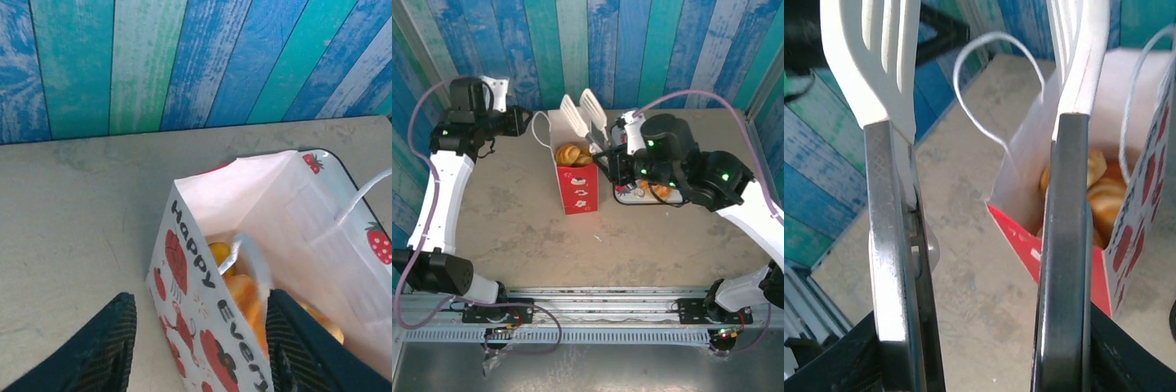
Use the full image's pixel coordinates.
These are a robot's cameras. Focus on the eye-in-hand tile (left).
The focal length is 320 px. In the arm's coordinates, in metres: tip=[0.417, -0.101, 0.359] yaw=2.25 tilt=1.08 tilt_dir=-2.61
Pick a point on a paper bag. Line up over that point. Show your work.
Paper bag: pixel (196, 305)
Where the gripper would land: (125, 382)
Offset right in the image ≈ 0.035 m
Offset up in the image ≈ 0.041 m
Image right, in the arm's axes = (cos(yaw), sin(yaw)) = (cos(2.25), sin(2.25)) = (-0.628, 0.778)
Image up, in the arm's axes = (-sin(yaw), cos(yaw)) = (-0.778, -0.628)
Move = offset right · image right + offset up · image up = 0.035 · (-0.628, 0.778) + 0.041 · (-0.778, -0.628) = (-0.054, 0.001) m
Target = tip + move = (0.417, -0.101) + (-0.054, 0.001) = (0.363, -0.100) m
Distance to move = √((-0.054)² + 0.001²) = 0.054 m
Lined up already (within 0.02 m)? 0.054 ≥ 0.02, so no
